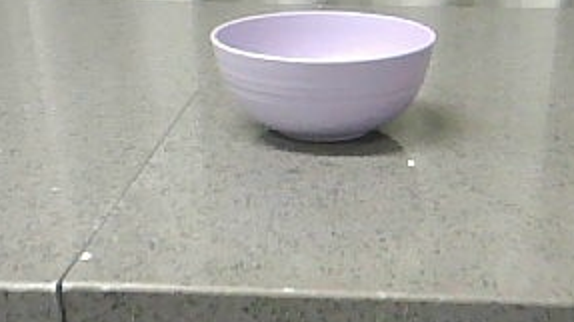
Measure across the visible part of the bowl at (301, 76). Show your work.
Actual size ≈ 11.2 cm
Edge pixels: (223, 76), (423, 76)
Size in pixels = 423 − 223 = 200 px
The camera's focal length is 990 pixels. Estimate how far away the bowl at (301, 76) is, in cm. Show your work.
Depth = focal length × actual size / size in pixels = 990 × 11.2 / 200 = 55.4 cm
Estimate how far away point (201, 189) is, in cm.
51.2
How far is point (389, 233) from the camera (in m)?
0.467
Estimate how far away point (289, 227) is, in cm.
46.8
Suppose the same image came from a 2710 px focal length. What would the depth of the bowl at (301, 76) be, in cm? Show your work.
Depth = focal length × actual size / size in pixels = 2710 × 11.2 / 200 = 151.8 cm
